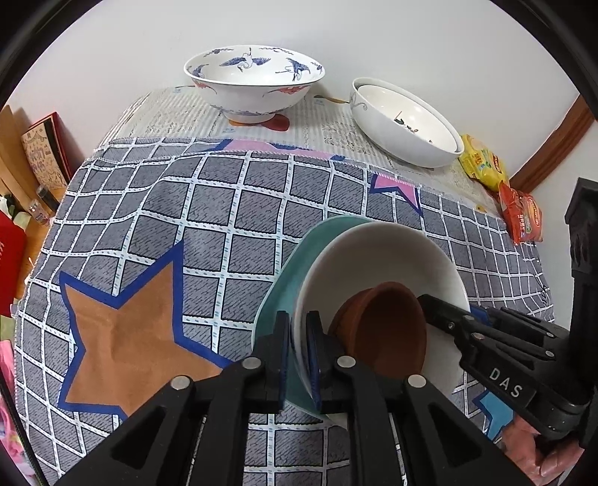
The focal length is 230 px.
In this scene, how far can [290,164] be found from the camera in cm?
20.9

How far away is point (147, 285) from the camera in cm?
14.8

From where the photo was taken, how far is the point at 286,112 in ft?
0.95

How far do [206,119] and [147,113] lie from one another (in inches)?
4.40

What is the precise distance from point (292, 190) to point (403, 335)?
6.00 inches

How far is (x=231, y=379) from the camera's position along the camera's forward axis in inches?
2.63

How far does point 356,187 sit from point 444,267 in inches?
5.22

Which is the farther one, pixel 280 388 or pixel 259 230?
pixel 259 230

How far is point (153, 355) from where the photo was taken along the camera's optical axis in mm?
134

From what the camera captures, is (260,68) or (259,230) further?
(260,68)

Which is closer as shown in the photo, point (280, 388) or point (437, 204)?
point (280, 388)

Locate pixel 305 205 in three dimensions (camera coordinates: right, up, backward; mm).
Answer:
(10, 52, -213)

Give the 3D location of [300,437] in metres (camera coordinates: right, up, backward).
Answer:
(0.004, -0.132, -0.134)

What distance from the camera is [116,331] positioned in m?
0.13

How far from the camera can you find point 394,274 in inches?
5.63

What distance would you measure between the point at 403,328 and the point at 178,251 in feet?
0.56

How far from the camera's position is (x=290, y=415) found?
5.53 inches

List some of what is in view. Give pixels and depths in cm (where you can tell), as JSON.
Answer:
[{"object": "white bowl", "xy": [381, 258], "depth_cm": 13.9}, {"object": "small brown bowl", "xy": [385, 329], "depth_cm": 12.5}, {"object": "teal bowl", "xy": [295, 277]}, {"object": "blue crane-pattern bowl", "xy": [254, 86], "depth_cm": 17.6}]
